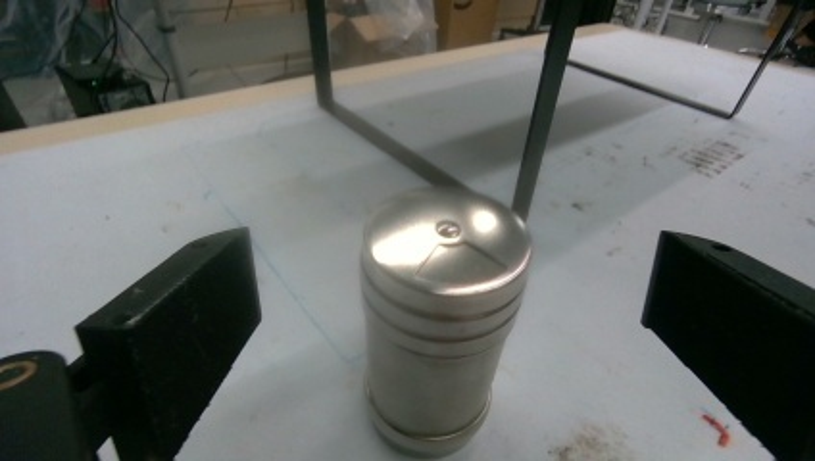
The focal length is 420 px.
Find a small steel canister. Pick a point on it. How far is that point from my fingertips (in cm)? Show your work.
Where the fingertips would meet: pixel (443, 258), depth ≈ 11.4 cm
Small steel canister: pixel (444, 246), depth ≈ 9.6 cm
Forward = object depth - fingertip depth = 9.6 - 11.4 = -1.8 cm
Right of the fingertips ≈ -0.1 cm
Down from the fingertips ≈ -0.4 cm
Straight-line distance = √(forward² + right² + down²) = √((-1.8)² + (-0.1)² + (-0.4)²) = 1.8 cm
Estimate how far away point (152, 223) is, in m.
0.220
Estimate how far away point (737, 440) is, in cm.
14.6
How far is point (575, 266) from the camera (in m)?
0.212
